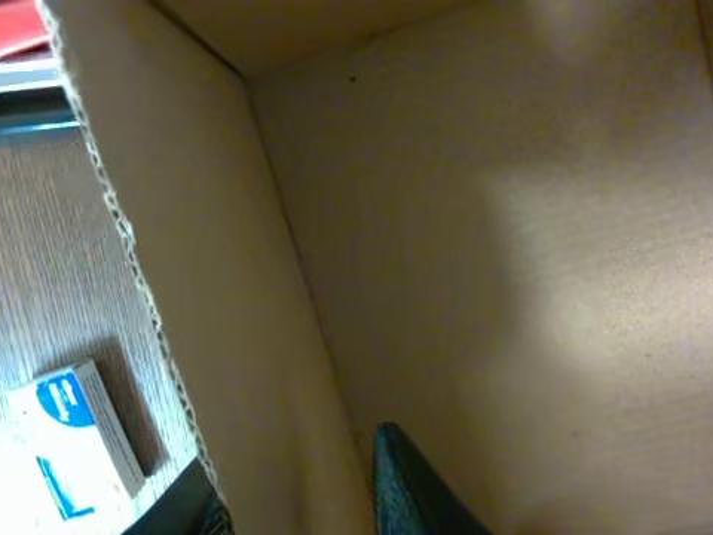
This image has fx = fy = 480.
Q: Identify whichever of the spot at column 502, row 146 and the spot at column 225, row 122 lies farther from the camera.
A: The spot at column 502, row 146 is further.
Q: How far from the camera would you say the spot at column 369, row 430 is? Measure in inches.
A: About 6.7 in from the camera.
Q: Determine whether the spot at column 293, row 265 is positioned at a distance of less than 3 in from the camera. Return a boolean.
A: false
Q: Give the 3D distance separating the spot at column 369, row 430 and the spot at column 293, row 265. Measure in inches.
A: roughly 2.5 in
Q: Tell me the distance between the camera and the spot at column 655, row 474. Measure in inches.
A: I'd estimate 6.6 in.
